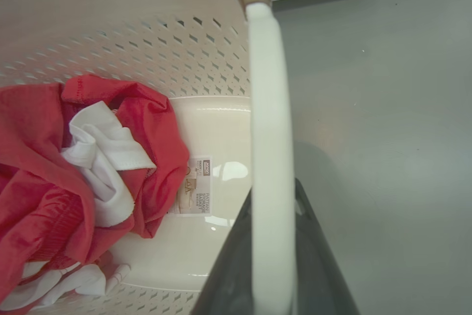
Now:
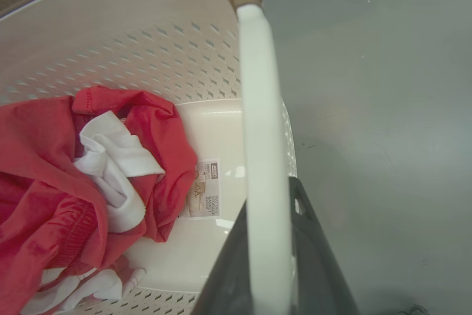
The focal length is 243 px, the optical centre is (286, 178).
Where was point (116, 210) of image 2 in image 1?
moved
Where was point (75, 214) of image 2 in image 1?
moved
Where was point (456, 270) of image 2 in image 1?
out of view
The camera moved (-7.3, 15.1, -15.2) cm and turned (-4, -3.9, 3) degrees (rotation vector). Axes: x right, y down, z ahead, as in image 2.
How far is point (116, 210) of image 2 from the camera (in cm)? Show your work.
Match in image 1: it moved, so can't triangulate
Depth ~ 18.3 cm
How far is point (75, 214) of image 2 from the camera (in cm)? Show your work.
Match in image 1: it moved, so can't triangulate
Depth ~ 16.7 cm
